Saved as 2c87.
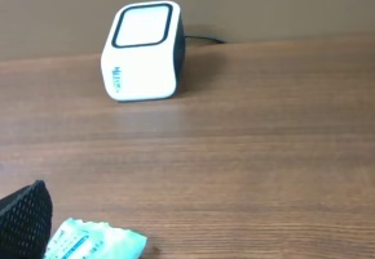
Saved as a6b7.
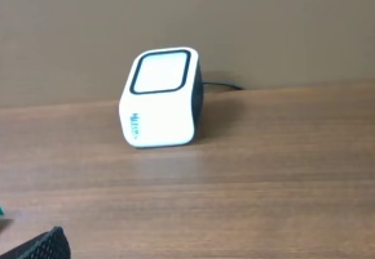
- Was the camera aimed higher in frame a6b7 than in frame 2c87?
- Yes.
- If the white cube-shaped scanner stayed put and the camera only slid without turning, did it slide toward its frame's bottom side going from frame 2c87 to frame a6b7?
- No.
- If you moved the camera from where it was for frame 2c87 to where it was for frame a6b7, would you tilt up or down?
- Up.
